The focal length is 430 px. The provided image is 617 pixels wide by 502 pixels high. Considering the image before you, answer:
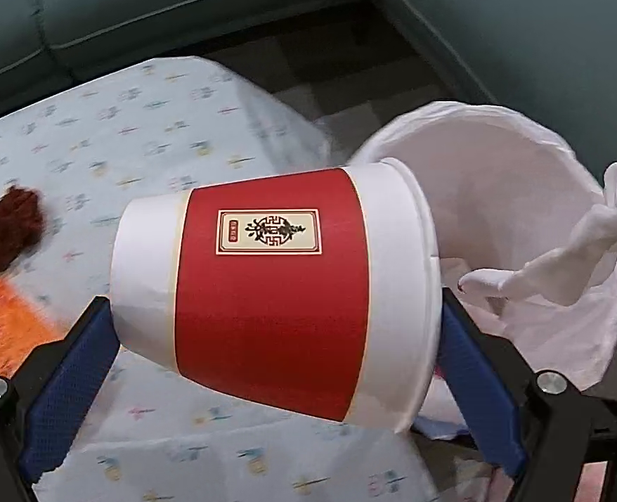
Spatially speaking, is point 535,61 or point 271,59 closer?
point 535,61

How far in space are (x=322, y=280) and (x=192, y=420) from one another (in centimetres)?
20.5

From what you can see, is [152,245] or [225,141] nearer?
[152,245]

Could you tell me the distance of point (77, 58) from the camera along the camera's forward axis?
0.681 m

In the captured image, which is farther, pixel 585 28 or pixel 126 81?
pixel 585 28

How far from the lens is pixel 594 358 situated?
0.827 ft

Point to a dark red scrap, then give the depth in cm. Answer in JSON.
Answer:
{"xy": [3, 230], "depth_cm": 29.5}

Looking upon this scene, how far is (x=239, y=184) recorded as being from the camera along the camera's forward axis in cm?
12.5

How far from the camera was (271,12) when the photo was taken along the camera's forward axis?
0.796 meters

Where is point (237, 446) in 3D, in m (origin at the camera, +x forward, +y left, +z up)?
(0.258, 0.043, -0.128)

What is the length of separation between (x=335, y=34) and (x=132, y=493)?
1.133 m

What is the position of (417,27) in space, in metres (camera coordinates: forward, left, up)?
(0.693, -0.208, 0.396)

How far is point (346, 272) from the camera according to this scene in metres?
0.108

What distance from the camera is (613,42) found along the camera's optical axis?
0.510 m

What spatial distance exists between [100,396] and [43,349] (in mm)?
216

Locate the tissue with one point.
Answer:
(611, 234)

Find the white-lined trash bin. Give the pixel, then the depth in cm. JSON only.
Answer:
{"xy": [534, 171], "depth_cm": 35.9}

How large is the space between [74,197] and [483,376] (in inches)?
13.92

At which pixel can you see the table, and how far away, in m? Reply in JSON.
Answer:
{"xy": [140, 157], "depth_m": 0.355}

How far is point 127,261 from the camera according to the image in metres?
0.107

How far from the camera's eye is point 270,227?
4.41 inches
